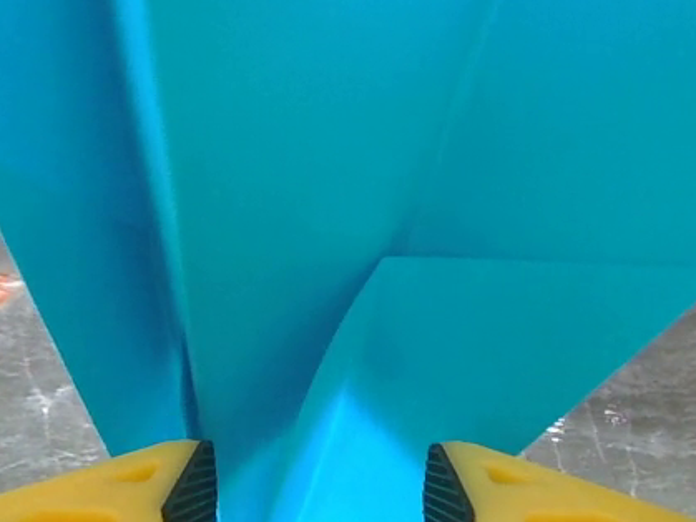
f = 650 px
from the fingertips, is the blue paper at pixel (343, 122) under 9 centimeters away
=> Yes
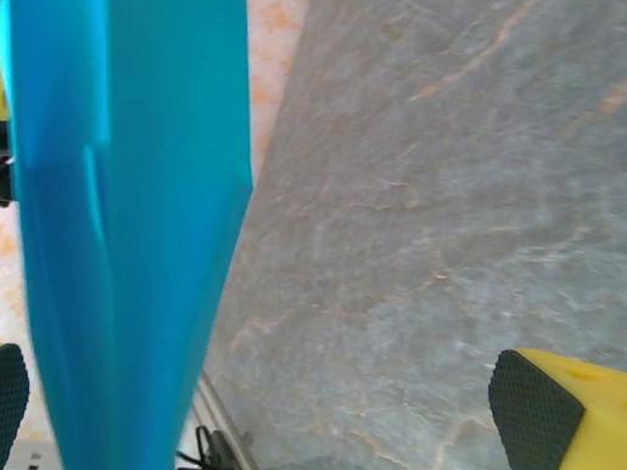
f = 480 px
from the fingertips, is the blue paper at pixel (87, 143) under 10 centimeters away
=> Yes
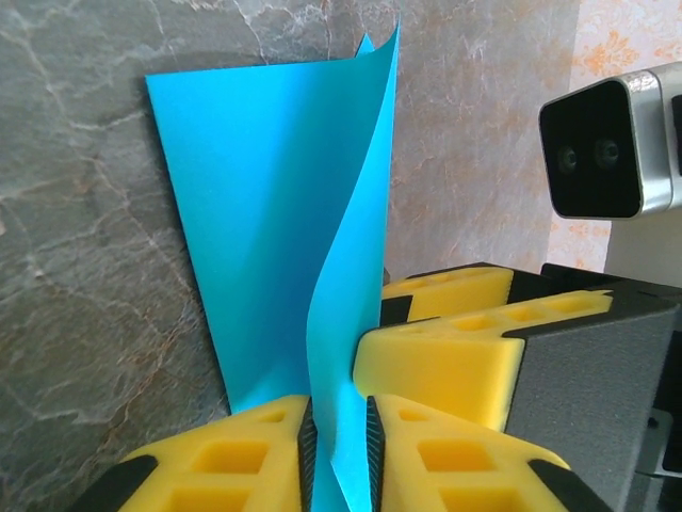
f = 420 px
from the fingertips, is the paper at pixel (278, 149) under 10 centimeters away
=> Yes
